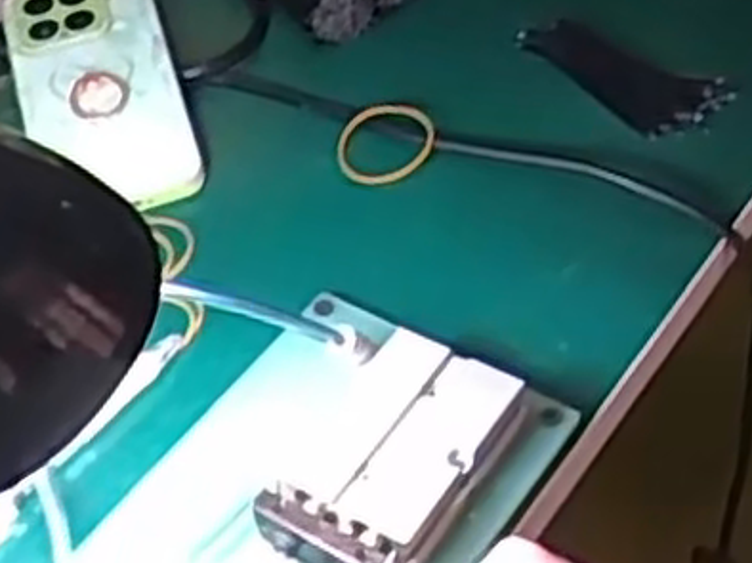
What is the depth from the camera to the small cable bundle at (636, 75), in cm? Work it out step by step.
Edges: (516, 38), (713, 117)
Actual span parallel to the image plane ≈ 9.8 cm
Span in pixels = sqrt((713 - 516)^2 + (117 - 38)^2) = 212 px
Focal length ≈ 1370 px
Distance = focal length * actual span / span in pixels = 1370 * 9.8 / 212 = 63.3 cm
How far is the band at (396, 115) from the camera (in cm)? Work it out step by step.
Edges: (335, 145), (438, 145)
Actual span parallel to the image plane ≈ 4.6 cm
Span in pixels = 438 - 335 = 103 px
Distance = focal length * actual span / span in pixels = 1370 * 4.6 / 103 = 61.2 cm
